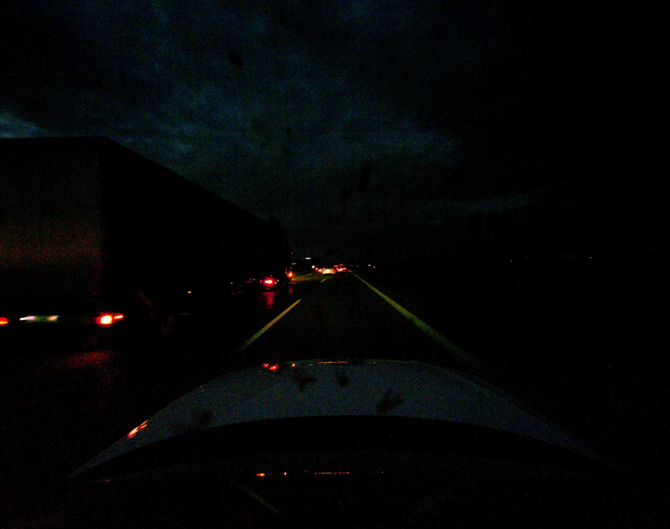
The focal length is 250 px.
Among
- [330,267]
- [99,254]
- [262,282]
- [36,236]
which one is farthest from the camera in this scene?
[330,267]

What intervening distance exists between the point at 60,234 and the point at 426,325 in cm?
707

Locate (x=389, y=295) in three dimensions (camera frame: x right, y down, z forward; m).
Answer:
(2.38, 1.54, 11.96)

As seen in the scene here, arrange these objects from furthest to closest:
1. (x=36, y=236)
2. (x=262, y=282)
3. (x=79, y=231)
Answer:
1. (x=262, y=282)
2. (x=79, y=231)
3. (x=36, y=236)

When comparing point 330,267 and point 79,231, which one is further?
point 330,267

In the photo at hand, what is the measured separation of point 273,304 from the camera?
9772 millimetres

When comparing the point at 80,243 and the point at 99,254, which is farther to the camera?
the point at 99,254

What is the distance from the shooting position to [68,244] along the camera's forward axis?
3.99 meters

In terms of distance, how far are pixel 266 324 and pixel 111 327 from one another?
3008mm

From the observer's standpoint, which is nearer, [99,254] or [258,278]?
[99,254]

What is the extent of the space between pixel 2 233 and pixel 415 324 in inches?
282

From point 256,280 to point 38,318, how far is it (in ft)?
34.1

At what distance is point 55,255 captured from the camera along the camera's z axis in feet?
12.5

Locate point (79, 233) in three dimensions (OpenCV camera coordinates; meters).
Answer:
(-4.33, -0.48, 4.17)

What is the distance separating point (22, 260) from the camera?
3.43 metres

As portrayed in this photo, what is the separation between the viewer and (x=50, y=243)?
3.75 meters

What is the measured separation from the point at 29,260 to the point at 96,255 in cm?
97

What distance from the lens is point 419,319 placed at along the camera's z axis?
671cm

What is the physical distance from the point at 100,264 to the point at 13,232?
4.27 feet

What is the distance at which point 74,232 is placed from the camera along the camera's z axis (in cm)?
410

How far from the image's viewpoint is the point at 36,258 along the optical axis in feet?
11.8

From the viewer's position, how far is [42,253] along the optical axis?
364 cm

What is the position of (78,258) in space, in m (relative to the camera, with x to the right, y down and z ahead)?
(-4.31, -0.07, 4.13)
